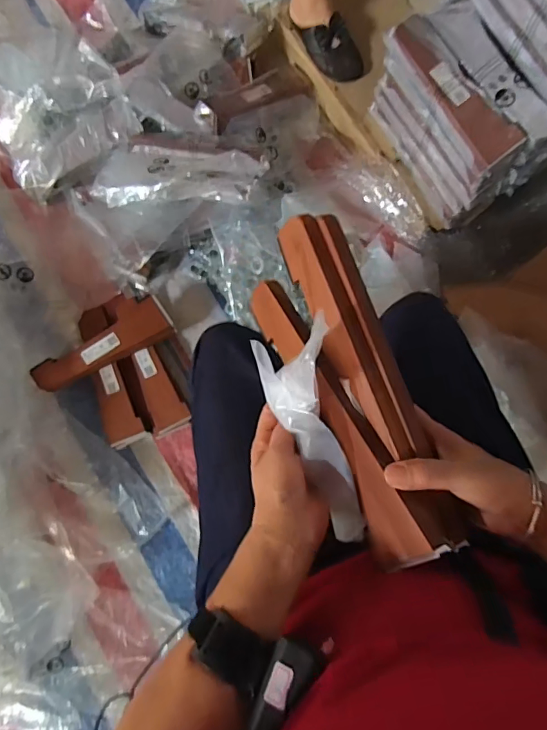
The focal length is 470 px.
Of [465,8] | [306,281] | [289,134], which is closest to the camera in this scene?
[306,281]

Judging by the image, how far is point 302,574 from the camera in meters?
0.371

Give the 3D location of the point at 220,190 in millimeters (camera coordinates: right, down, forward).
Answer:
(-107, -351, 945)

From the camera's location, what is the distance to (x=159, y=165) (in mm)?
925

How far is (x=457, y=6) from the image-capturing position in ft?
2.630

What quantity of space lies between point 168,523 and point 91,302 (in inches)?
19.96

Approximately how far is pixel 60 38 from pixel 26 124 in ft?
0.717

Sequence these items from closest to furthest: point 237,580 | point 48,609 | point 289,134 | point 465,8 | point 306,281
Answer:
point 237,580 < point 306,281 < point 465,8 < point 48,609 < point 289,134

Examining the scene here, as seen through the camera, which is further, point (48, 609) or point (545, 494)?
point (48, 609)

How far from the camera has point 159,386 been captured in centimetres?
100.4

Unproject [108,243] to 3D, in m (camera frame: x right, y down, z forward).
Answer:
(-0.350, -0.257, 0.992)

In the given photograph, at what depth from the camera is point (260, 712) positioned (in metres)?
0.321

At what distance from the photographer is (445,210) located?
0.954 m

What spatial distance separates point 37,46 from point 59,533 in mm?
1081

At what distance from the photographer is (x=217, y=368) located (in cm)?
58.6

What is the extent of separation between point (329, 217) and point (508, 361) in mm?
619

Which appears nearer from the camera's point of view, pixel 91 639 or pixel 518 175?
pixel 518 175

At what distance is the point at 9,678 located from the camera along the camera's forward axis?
85.3 centimetres

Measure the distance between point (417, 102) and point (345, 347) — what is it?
668mm

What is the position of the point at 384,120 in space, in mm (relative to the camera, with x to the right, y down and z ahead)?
(229, -504, 964)

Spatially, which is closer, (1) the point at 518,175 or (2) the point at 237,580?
(2) the point at 237,580

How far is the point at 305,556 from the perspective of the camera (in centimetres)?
37.5

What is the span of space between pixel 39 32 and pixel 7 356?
77.2 cm
